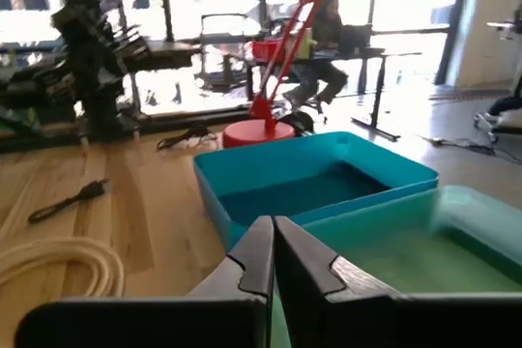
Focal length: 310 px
Camera view: the teal bin at pixel (441, 241) left or right of the gripper? Use a full sentence.
Answer:
Aligning the TCP with the teal bin at pixel (441, 241) requires a shift to the right.
What is the projected distance from the fingertips to the teal bin at pixel (441, 241) along the approach direction? Use a full sentence.
Answer:
Measured along the approach axis, the fingertips are short of the teal bin at pixel (441, 241) by 0.203 m.
Is 0.2 m more than the distance from the fingertips to the blue bin at pixel (310, 178)? Return a boolean.
Answer:
false
Figure out if the end effector must move up or down in its own image frame to point at the teal bin at pixel (441, 241). Use a full sentence.
Answer:
Going by the hand-eye camera, the hand must shift toward the teal bin at pixel (441, 241) down.
